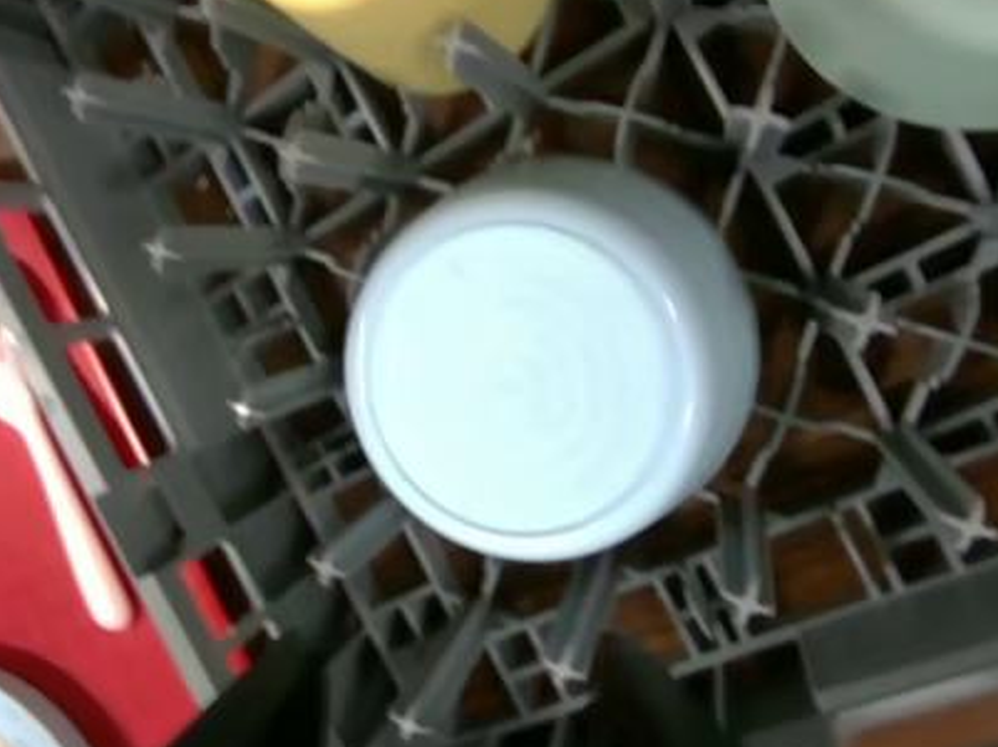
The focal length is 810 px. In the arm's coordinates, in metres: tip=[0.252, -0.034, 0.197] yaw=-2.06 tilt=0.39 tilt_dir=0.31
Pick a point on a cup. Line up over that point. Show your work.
Cup: pixel (549, 361)
Spot straight below the gripper: (586, 441)
Gap right in the image ≈ -0.009 m
Gap up in the image ≈ 0.020 m
Image right, in the arm's axes = (cos(yaw), sin(yaw)) = (cos(-2.06), sin(-2.06)) = (-0.470, -0.883)
Image up, in the arm's axes = (-sin(yaw), cos(yaw)) = (0.883, -0.470)
Move = gap right × image right + gap up × image up = -0.009 × (-0.470, -0.883) + 0.020 × (0.883, -0.470) = (0.022, -0.001) m
New position = tip + move = (0.252, -0.034) + (0.022, -0.001) = (0.274, -0.035) m
Distance to move = √(0.022² + (-0.001)²) = 0.022 m
Already lined up (within 0.02 m)? 0.022 ≥ 0.02, so no
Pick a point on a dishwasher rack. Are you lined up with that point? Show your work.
Dishwasher rack: pixel (229, 162)
Spot straight below the gripper: (586, 441)
Gap right in the image ≈ -0.151 m
Gap up in the image ≈ 0.079 m
Image right, in the arm's axes = (cos(yaw), sin(yaw)) = (cos(-2.06), sin(-2.06)) = (-0.470, -0.883)
Image up, in the arm's axes = (-sin(yaw), cos(yaw)) = (0.883, -0.470)
Move = gap right × image right + gap up × image up = -0.151 × (-0.470, -0.883) + 0.079 × (0.883, -0.470) = (0.141, 0.096) m
New position = tip + move = (0.252, -0.034) + (0.141, 0.096) = (0.393, 0.062) m
Distance to move = √(0.141² + 0.096²) = 0.171 m
Lined up (within 0.02 m)? 0.171 ≥ 0.02, so no
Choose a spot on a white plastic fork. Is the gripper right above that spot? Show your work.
White plastic fork: pixel (8, 398)
Spot straight below the gripper: (586, 441)
Gap right in the image ≈ -0.274 m
Gap up in the image ≈ -0.022 m, ignoring height (the point only appears above the landing spot because of the viewpoint)
Image right, in the arm's axes = (cos(yaw), sin(yaw)) = (cos(-2.06), sin(-2.06)) = (-0.470, -0.883)
Image up, in the arm's axes = (-sin(yaw), cos(yaw)) = (0.883, -0.470)
Move = gap right × image right + gap up × image up = -0.274 × (-0.470, -0.883) + (-0.022) × (0.883, -0.470) = (0.109, 0.252) m
New position = tip + move = (0.252, -0.034) + (0.109, 0.252) = (0.361, 0.218) m
Distance to move = √(0.109² + 0.252²) = 0.275 m
Lined up (within 0.02 m)? 0.275 ≥ 0.02, so no
